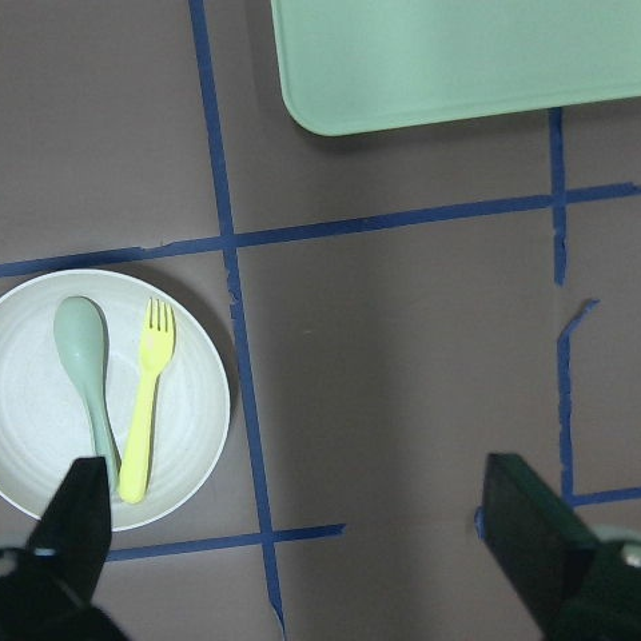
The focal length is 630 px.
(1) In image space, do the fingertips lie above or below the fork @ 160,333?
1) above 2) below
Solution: 2
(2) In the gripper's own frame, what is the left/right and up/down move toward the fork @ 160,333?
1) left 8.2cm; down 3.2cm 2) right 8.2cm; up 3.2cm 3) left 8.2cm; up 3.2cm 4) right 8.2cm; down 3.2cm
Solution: 1
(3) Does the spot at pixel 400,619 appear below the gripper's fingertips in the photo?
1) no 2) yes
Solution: 2
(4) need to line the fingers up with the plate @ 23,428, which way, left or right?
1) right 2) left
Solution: 2
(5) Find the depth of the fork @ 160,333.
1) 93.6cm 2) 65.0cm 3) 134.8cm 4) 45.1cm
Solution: 4
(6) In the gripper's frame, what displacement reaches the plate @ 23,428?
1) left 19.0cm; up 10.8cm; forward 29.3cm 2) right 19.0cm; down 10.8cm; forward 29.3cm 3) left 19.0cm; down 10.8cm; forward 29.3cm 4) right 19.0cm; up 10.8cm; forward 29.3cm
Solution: 3
